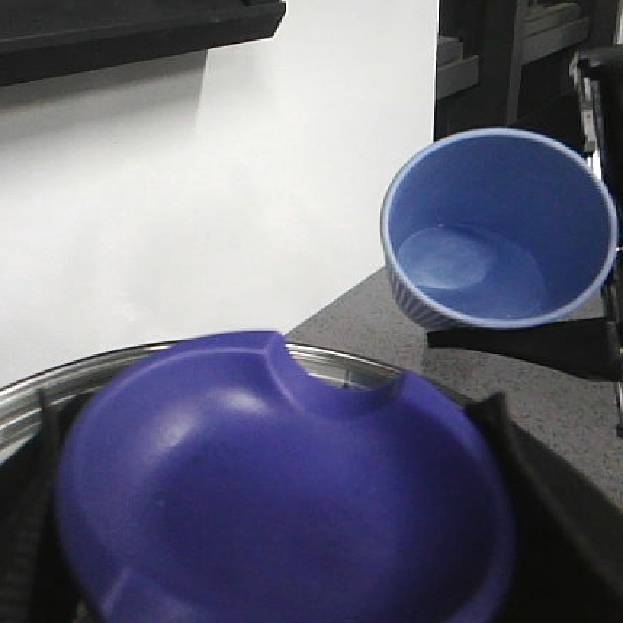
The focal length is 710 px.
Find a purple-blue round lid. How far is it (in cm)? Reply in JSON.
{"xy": [235, 488], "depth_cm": 9.4}
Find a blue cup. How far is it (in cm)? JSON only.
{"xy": [500, 227], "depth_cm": 31.6}
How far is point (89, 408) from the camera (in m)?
0.096
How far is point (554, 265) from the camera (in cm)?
29.4
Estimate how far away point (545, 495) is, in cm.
8.3
